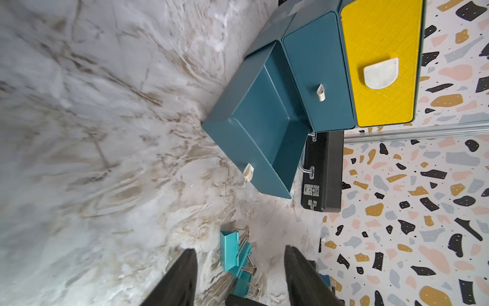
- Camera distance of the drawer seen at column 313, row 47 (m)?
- around 0.231 m
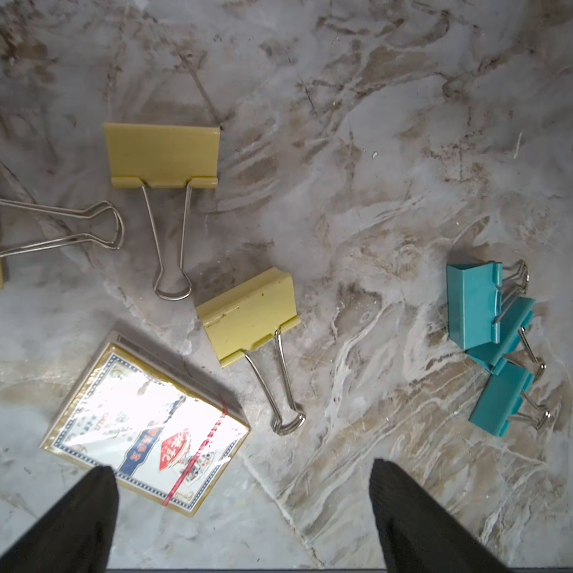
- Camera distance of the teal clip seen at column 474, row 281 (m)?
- around 0.201 m
